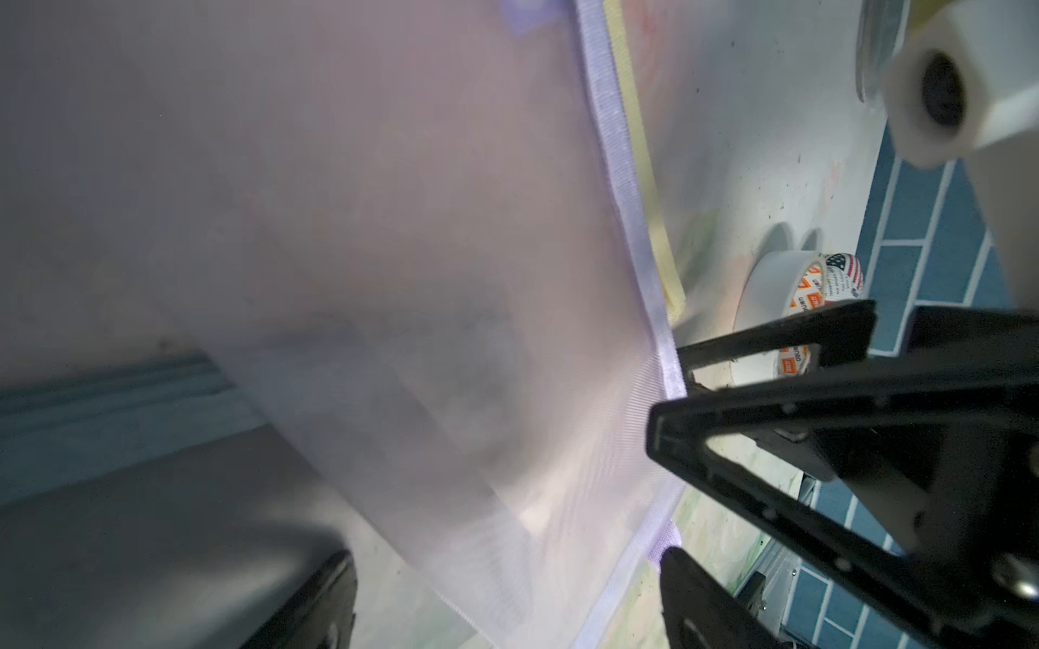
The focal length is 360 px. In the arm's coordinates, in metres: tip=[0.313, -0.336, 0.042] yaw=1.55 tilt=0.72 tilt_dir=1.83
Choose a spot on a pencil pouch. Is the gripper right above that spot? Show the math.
Pencil pouch: at (394, 225)
Spot straight below the gripper: (461, 494)
Gap right in the image ≈ -0.015 m
Gap up in the image ≈ 0.076 m
Image right, in the arm's axes = (cos(yaw), sin(yaw)) = (cos(1.55), sin(1.55)) = (0.021, 1.000)
Image up, in the arm's axes = (-sin(yaw), cos(yaw)) = (-1.000, 0.021)
Move = gap right × image right + gap up × image up = -0.015 × (0.021, 1.000) + 0.076 × (-1.000, 0.021) = (-0.076, -0.013) m
New position = tip + move = (0.313, -0.336) + (-0.076, -0.013) = (0.237, -0.349) m
Length of the move = √((-0.076)² + (-0.013)²) = 0.077 m
Lined up (within 0.02 m)? 0.077 ≥ 0.02, so no
